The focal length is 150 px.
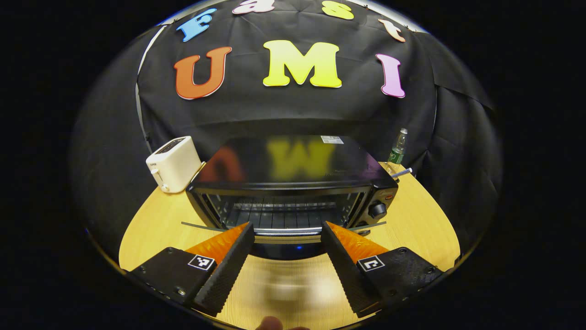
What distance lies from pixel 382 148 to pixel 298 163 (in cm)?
69.3

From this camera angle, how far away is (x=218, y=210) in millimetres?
242

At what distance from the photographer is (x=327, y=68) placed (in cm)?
47.6

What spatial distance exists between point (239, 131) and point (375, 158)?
73.5 centimetres

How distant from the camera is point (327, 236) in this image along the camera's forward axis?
5.05 inches

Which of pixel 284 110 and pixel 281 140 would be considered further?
pixel 284 110

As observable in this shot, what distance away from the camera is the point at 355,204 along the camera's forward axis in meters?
0.21

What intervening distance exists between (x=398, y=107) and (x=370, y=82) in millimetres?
224

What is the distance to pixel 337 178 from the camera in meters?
0.19

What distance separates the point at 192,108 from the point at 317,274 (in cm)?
80.9

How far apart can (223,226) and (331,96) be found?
2.167ft

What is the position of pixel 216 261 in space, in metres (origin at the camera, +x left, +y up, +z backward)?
(0.052, -0.072, -0.071)

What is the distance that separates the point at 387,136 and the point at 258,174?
76.0 centimetres

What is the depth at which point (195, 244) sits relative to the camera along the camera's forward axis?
0.823 feet

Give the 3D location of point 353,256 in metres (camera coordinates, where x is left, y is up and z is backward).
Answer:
(-0.045, -0.072, -0.082)

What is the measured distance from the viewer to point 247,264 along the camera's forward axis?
23.1 cm

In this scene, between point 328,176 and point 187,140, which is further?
point 187,140

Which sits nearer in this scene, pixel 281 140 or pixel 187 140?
pixel 281 140

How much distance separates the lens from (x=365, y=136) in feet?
2.15

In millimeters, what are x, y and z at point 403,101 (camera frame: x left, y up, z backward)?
(-596, 411, -526)

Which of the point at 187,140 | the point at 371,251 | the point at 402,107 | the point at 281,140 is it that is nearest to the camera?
the point at 371,251

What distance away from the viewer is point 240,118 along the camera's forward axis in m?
0.58

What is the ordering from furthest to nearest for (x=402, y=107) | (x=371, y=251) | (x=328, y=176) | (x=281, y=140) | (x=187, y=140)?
1. (x=402, y=107)
2. (x=187, y=140)
3. (x=281, y=140)
4. (x=328, y=176)
5. (x=371, y=251)
